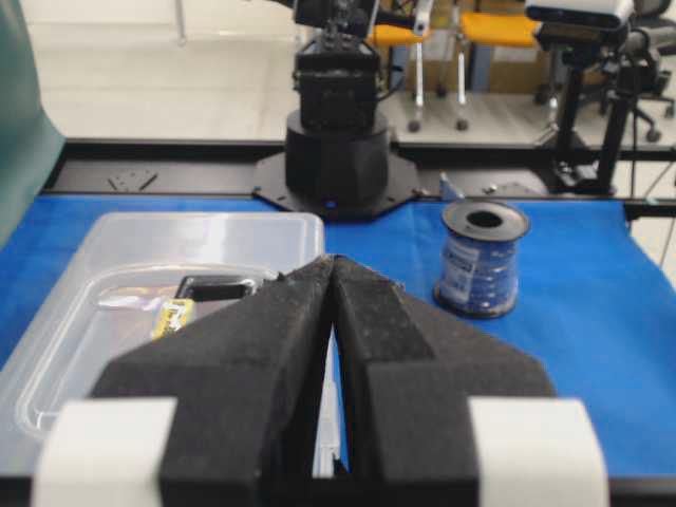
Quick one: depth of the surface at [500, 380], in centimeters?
That's 6.1 cm.
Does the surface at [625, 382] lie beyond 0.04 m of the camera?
Yep.
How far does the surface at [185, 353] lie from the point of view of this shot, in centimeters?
That's 6.8 cm.
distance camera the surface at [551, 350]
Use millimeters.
Depth: 113 mm.
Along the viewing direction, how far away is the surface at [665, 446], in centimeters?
Roughly 8.8 cm.
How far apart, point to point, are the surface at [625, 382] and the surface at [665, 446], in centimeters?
1.0 cm
